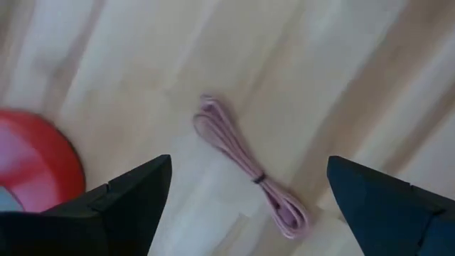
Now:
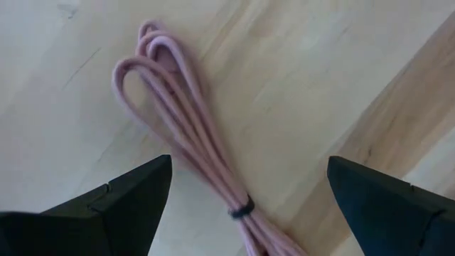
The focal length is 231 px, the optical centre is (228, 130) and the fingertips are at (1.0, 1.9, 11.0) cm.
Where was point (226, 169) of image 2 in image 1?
[249, 160]
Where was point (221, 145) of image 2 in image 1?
[244, 147]
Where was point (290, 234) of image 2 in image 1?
[291, 192]
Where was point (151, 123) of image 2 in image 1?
[209, 141]
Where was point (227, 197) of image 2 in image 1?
[250, 173]
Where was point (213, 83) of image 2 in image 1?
[238, 116]
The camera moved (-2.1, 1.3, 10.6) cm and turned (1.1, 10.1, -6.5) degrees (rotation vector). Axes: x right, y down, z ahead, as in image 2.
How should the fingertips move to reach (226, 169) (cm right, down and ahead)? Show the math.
Match in image 1: (249, 160)
Lens distortion: small
Corrected for the turn = (249, 160) rotated by (-1.1, -10.1, 6.5) degrees = (204, 164)
Shift in x = 204 - 226 = -22 px
Pixels from centre = 204 - 228 = -24 px
Depth = (focal length × move right - pixels from centre × move ahead) / shift = (231 × (-2.1) - (-24) × 10.6) / (-22) = (-485.1 - (-254.4)) / (-22) = -230.7 / (-22) = 10.5 cm
Right of the camera = (x - centre x) × depth / focal length = (226 - 228) × 10.5 / 231 = -0.1 cm
Down from the camera = (y - centre y) × depth / focal length = (169 - 130) × 10.5 / 231 = 1.8 cm
Offset = (right, down, depth) - fingertips = (-0.1, 1.8, 10.5) - (1.0, 1.9, 11.0) = (-1.1, -0.1, -0.5) cm
If I closed now, would that point be between the fingertips? yes
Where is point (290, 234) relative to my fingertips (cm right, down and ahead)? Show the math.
Match in image 1: (291, 192)
Lens distortion: small
Corrected for the turn = (291, 192) rotated by (-1.1, -10.1, 6.5) degrees = (242, 199)
Shift in x = 242 - 290 = -48 px
Pixels from centre = 242 - 228 = 14 px
Depth = (focal length × move right - pixels from centre × move ahead) / shift = (231 × (-2.1) - 14 × 10.6) / (-48) = (-485.1 - 148.4) / (-48) = -633.5 / (-48) = 13.2 cm
Right of the camera = (x - centre x) × depth / focal length = (290 - 228) × 13.2 / 231 = 3.5 cm
Down from the camera = (y - centre y) × depth / focal length = (234 - 130) × 13.2 / 231 = 5.9 cm
Offset = (right, down, depth) - fingertips = (3.5, 5.9, 13.2) - (1.0, 1.9, 11.0) = (2.5, 4.0, 2.2) cm
If I closed now, would that point be between the fingertips? no
